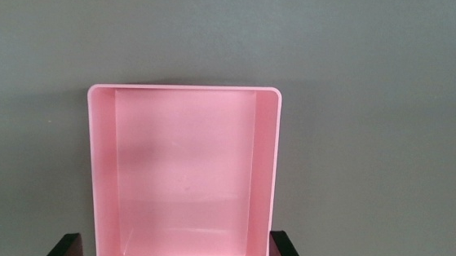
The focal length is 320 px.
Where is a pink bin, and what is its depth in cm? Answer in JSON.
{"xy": [101, 194], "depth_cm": 44.5}
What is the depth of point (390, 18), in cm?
46.9
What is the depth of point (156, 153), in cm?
50.8
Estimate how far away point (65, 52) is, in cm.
47.0
